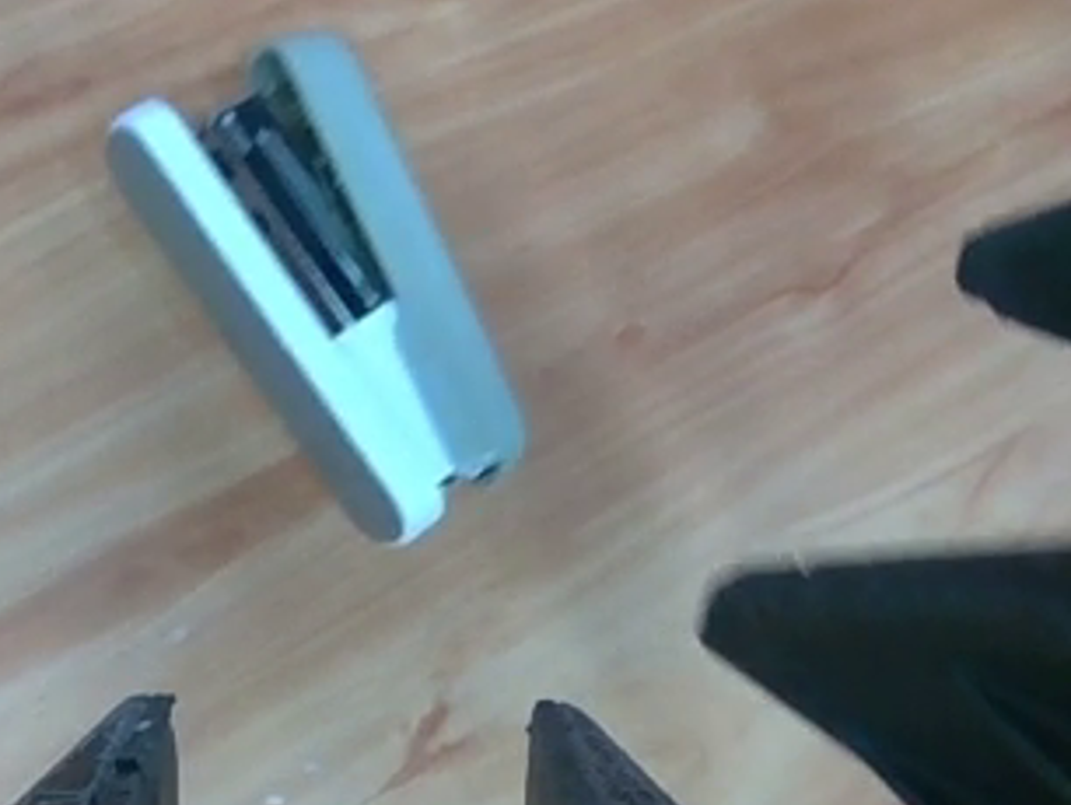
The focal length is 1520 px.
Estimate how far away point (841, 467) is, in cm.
38.1
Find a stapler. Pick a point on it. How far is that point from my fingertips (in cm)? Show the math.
Where the fingertips would meet: pixel (349, 727), depth ≈ 14.9 cm
Stapler: pixel (278, 204), depth ≈ 31.3 cm
Forward = object depth − fingertip depth = 31.3 − 14.9 = 16.4 cm
Right of the fingertips ≈ -1.6 cm
Down from the fingertips ≈ -8.9 cm
Distance = √(forward² + right² + down²) = √(16.4² + (-1.6)² + (-8.9)²) = 18.7 cm
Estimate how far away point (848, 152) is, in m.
0.396
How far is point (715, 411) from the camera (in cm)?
37.1
